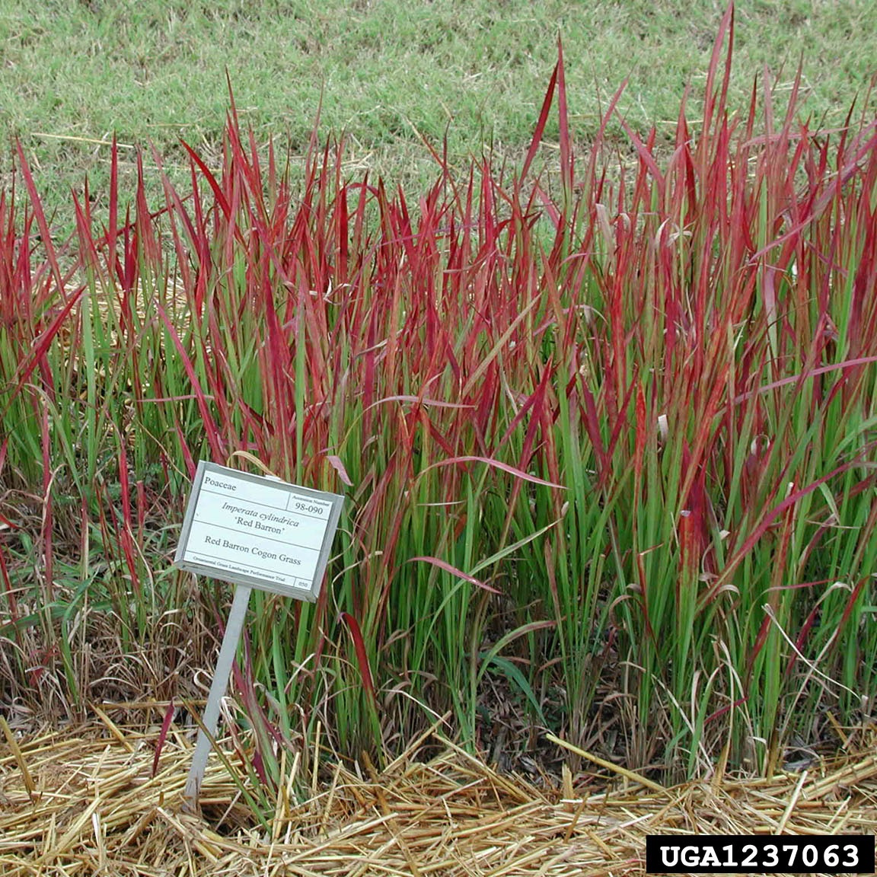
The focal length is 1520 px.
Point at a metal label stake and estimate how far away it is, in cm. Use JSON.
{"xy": [250, 558], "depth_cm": 138.2}
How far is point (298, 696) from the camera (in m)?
1.49
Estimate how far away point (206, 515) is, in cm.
138.1
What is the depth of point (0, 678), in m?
1.63
